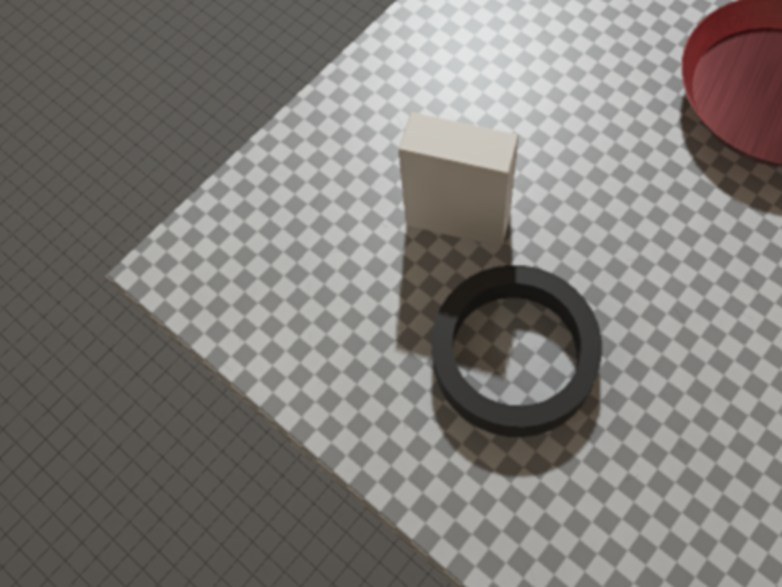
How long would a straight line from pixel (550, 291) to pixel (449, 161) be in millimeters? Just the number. 106
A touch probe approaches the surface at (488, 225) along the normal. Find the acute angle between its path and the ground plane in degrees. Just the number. 0
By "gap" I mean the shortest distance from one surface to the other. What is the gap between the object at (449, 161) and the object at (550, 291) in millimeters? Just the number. 23
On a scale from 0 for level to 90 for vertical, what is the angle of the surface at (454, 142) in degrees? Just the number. 0
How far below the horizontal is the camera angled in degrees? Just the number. 67
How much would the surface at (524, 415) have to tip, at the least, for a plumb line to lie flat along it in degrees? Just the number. 90
